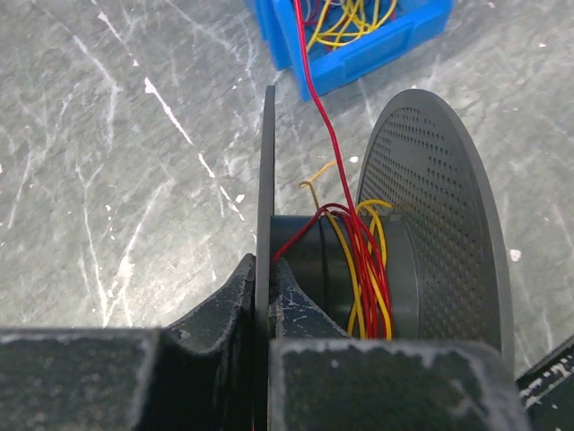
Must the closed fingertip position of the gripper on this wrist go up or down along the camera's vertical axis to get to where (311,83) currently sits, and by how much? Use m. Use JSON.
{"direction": "up", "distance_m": 0.130}

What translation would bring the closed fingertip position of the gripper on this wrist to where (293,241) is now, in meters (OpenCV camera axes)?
(0.010, -0.007, 0.014)

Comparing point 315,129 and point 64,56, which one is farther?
point 64,56

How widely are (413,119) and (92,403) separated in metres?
0.160

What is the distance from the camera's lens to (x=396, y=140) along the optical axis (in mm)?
179

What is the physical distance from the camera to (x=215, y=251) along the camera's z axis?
34.9 centimetres

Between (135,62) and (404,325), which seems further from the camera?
(135,62)

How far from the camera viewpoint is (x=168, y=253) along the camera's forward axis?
35.3 centimetres

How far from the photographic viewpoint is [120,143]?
0.391 m

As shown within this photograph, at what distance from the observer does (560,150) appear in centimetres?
34.9

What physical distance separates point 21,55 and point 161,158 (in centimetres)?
22.8

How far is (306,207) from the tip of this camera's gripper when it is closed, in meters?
0.208

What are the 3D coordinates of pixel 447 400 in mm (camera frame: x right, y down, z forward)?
(13, 15, 31)

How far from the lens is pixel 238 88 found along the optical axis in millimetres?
399

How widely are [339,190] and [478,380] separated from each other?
32.7cm

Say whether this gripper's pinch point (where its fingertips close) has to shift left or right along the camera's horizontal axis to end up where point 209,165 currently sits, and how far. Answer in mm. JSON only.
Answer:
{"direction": "left", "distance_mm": 68}

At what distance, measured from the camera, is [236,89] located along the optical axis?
1.307 ft

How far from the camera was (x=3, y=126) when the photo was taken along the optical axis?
0.410m

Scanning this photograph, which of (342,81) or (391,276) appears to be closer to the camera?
(391,276)

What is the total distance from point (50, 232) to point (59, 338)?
0.394 m

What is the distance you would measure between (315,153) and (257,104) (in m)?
0.081

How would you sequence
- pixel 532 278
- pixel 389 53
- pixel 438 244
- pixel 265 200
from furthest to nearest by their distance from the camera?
pixel 389 53 > pixel 532 278 > pixel 438 244 > pixel 265 200

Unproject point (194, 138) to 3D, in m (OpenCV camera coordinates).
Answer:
(-0.092, -0.076, 0.385)

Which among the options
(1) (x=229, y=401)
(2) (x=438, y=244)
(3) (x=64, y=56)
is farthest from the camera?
(3) (x=64, y=56)

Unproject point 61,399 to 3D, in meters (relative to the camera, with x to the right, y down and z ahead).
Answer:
(-0.018, 0.015, 0.031)

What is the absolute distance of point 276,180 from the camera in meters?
0.364

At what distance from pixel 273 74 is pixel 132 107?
0.498 feet
